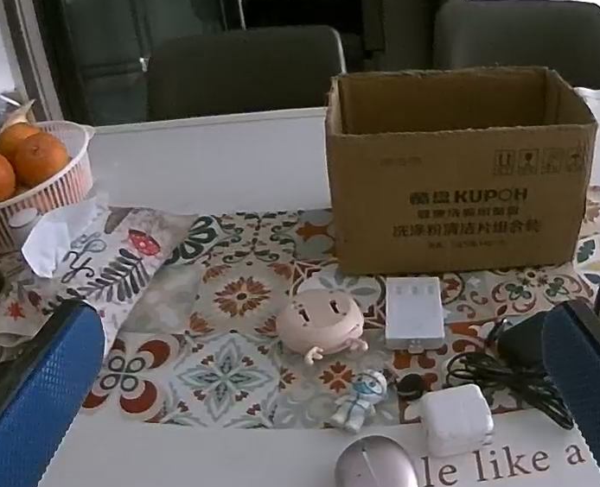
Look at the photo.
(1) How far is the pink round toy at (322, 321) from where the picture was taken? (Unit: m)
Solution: It's 0.424 metres away.
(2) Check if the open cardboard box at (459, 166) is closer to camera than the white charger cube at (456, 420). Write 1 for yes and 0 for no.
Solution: 0
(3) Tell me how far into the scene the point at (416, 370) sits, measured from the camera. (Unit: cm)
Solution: I'd estimate 41.5 centimetres.
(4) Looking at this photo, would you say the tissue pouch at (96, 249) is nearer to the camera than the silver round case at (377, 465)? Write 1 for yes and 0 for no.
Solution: 0
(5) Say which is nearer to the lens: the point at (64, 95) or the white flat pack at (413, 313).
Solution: The white flat pack at (413, 313) is nearer.
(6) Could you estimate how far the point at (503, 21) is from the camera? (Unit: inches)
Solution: 36.2 inches or so.
